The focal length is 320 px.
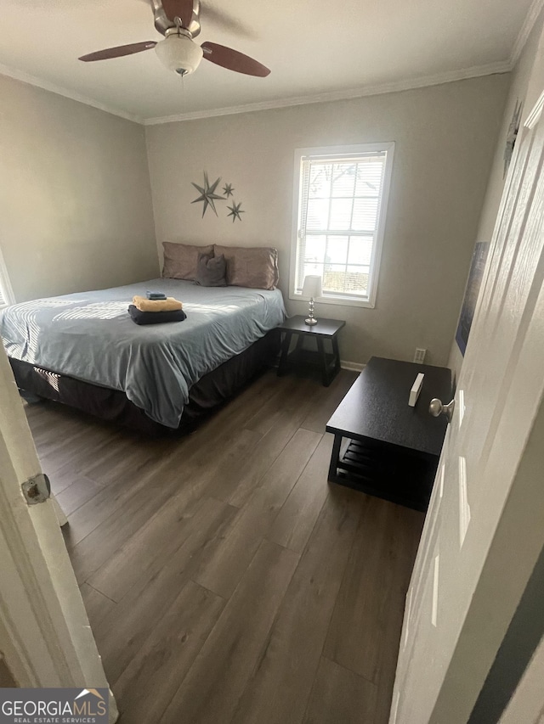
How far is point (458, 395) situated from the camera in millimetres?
877

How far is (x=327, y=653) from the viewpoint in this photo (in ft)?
3.59

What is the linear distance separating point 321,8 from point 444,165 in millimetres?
1416

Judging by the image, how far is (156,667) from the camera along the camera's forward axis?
41.6 inches

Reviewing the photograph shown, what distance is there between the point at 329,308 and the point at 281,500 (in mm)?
2155

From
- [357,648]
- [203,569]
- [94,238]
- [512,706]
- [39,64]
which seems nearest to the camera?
[512,706]

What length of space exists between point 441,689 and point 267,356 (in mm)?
2889

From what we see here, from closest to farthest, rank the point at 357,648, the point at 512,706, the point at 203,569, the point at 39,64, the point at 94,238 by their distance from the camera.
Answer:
the point at 512,706
the point at 357,648
the point at 203,569
the point at 39,64
the point at 94,238

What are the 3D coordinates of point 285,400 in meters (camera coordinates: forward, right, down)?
(2.73, 0.11, 0.33)

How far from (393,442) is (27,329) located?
257cm

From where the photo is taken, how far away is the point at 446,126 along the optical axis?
2463 millimetres

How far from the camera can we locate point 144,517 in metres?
1.59

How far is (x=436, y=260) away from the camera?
2.76 m

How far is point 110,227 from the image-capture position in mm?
3564

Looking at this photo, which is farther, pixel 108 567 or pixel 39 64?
pixel 39 64

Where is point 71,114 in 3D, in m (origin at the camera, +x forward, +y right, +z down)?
(2.99, -1.87, -2.32)

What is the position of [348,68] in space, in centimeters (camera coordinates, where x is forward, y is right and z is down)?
(234, 56, -215)

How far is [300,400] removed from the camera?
8.97 feet

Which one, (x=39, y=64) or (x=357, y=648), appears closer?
(x=357, y=648)

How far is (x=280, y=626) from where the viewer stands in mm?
1168

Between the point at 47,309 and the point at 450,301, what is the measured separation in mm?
3278

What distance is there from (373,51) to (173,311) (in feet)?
7.17

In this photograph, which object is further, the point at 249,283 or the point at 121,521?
the point at 249,283
